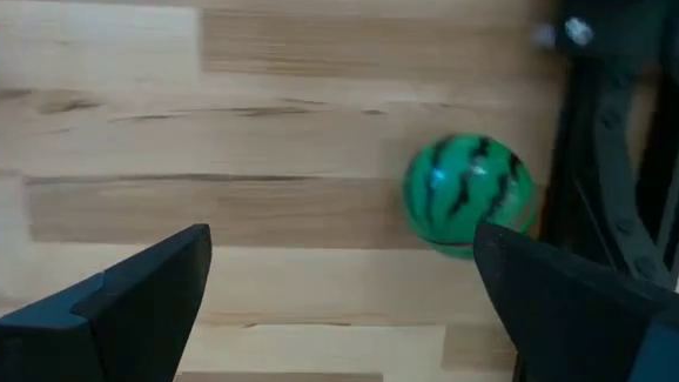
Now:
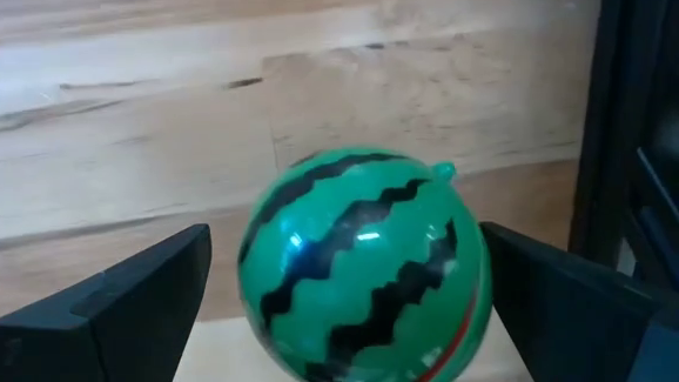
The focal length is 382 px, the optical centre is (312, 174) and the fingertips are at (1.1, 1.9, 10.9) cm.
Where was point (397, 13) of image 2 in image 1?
[457, 90]
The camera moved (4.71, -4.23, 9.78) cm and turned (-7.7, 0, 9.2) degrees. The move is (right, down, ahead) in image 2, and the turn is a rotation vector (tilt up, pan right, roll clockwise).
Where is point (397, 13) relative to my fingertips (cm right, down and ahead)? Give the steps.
Match in image 1: (457, 90)
Lens distortion: small
With the camera's turn undone = (457, 90) rotated by (7.7, 0, -9.2) degrees = (443, 11)
Disparity in x = 443 - 397 = 46 px
Pixels from centre = 443 - 312 = 131 px
Depth = (focal length * move right - pixels from centre * move ahead) / disparity = (382 * 4.71 - 131 * 9.78) / 46 = (1799.22 - 1281.18) / 46 = 518.04 / 46 = 11.3 cm
Right of the camera = (x - centre x) * depth / focal length = (397 - 312) * 11.3 / 382 = 2.5 cm
Down from the camera = (y - centre y) * depth / focal length = (13 - 174) * 11.3 / 382 = -4.8 cm
Offset = (right, down, depth) - fingertips = (2.5, -4.8, 11.3) - (1.1, 1.9, 10.9) = (1.4, -6.7, 0.4) cm
Would closing now pinch that exact spot? no
